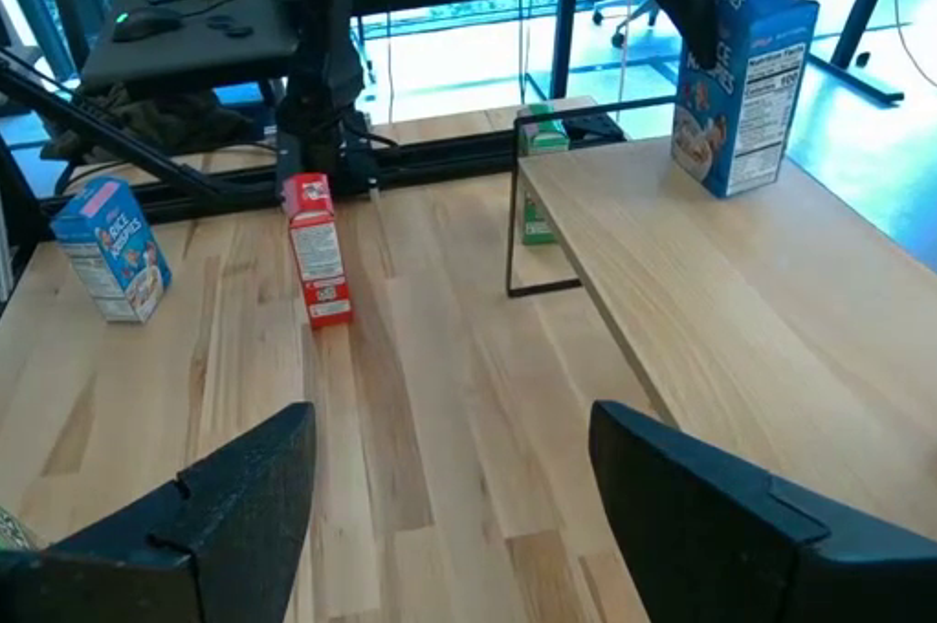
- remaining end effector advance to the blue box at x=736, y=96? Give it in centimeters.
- 30.7 cm
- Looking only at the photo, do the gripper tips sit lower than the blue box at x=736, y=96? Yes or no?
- Yes
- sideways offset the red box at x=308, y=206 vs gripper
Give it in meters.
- Left by 0.091 m
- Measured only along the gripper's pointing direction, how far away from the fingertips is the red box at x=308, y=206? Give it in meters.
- 0.407 m
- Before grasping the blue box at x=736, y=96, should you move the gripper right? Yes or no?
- Yes
